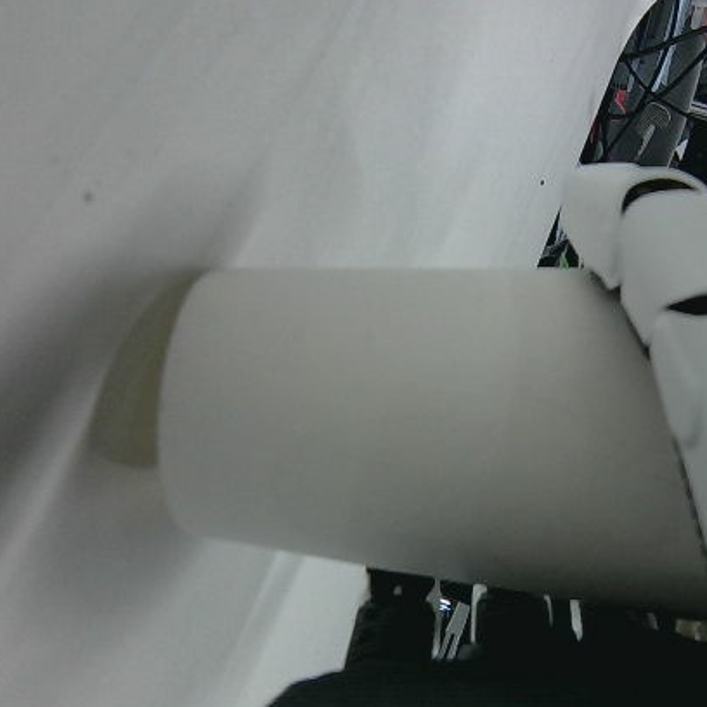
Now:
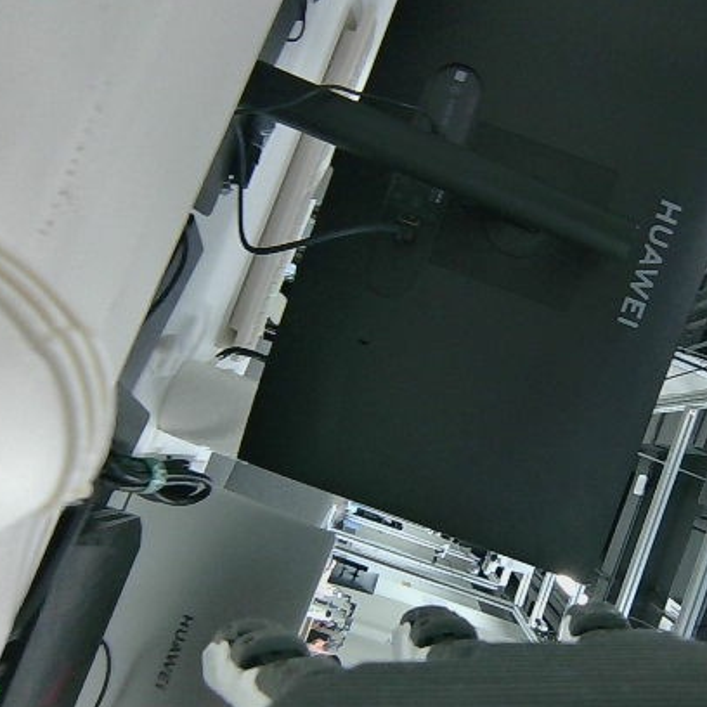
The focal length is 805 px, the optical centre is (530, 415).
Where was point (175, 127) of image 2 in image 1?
hidden
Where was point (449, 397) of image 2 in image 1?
out of view
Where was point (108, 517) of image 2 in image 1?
out of view
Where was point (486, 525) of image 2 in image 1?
out of view
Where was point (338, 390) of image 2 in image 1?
out of view
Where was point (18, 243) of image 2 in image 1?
out of view
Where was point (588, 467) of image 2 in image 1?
out of view
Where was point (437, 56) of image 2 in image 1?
hidden
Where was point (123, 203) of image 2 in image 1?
out of view
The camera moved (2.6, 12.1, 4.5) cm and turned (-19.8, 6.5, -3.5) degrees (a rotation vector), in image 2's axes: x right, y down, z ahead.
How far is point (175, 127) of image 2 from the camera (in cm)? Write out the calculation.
Match in image 1: hidden, so can't triangulate
Depth ≈ 38.0 cm
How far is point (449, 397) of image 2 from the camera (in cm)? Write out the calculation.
Match in image 1: out of view, so can't triangulate
Depth ≈ 65.7 cm
